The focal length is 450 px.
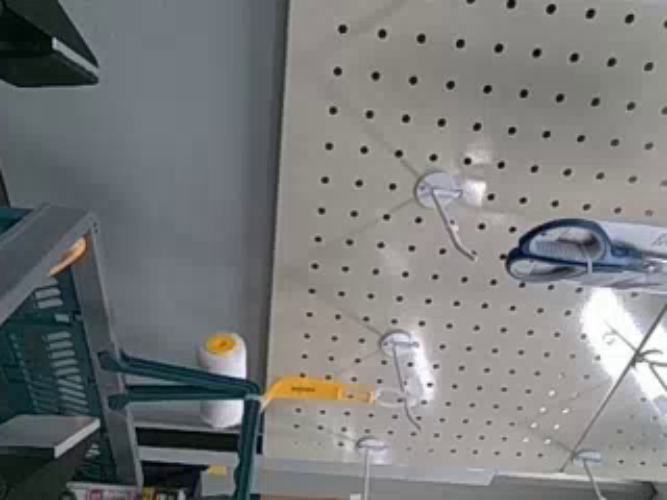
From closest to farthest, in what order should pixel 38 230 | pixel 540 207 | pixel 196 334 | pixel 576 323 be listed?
1. pixel 38 230
2. pixel 540 207
3. pixel 576 323
4. pixel 196 334

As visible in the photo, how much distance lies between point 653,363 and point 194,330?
511 mm

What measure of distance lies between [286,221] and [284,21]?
162mm

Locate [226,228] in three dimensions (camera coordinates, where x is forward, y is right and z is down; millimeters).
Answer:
(441, -106, -21)

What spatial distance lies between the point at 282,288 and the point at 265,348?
113 millimetres

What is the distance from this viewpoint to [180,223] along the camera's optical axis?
1.441ft

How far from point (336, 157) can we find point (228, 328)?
0.242m

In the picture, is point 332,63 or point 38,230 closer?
point 38,230

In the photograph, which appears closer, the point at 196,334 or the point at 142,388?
the point at 142,388

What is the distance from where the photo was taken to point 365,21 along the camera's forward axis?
1.074 ft

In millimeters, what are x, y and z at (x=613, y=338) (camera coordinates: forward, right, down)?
(485, 297, 94)

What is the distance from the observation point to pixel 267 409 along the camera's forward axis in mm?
533

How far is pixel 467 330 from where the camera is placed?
475 mm

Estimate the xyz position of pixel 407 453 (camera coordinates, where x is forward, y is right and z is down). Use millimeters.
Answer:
(581, 95, 262)

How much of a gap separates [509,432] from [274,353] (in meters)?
0.314

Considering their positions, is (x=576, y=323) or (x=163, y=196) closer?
(x=163, y=196)

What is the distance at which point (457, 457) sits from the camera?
586mm

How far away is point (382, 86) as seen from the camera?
13.78 inches

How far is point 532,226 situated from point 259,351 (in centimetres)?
32.0

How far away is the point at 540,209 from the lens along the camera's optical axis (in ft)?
1.331

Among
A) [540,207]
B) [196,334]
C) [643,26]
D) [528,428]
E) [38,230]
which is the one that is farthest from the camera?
[528,428]

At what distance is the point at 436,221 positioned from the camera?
16.12 inches

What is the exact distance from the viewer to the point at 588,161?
1.260 feet
